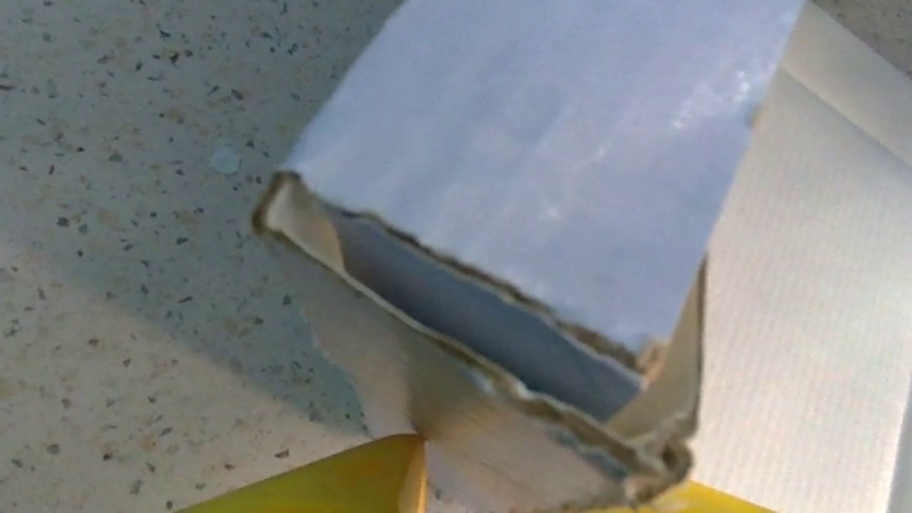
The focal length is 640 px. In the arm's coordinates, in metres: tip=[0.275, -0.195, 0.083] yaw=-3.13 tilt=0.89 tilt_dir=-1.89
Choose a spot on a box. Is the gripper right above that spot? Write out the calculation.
Box: at (570, 93)
Spot straight below the gripper: (480, 471)
Gap right in the image ≈ -0.015 m (as if seen from straight overhead; perspective puts the point's pixel right of the landing spot)
Gap up in the image ≈ 0.027 m
Image right, in the arm's axes = (cos(yaw), sin(yaw)) = (cos(-3.13), sin(-3.13)) = (-1.000, -0.012)
Image up, in the arm's axes = (-sin(yaw), cos(yaw)) = (0.012, -1.000)
Move = gap right × image right + gap up × image up = -0.015 × (-1.000, -0.012) + 0.027 × (0.012, -1.000) = (0.015, -0.027) m
Goal = tip + move = (0.275, -0.195) + (0.015, -0.027) = (0.290, -0.222) m
Distance to move = √(0.015² + (-0.027)²) = 0.031 m
Lined up (within 0.02 m)? 0.031 ≥ 0.02, so no
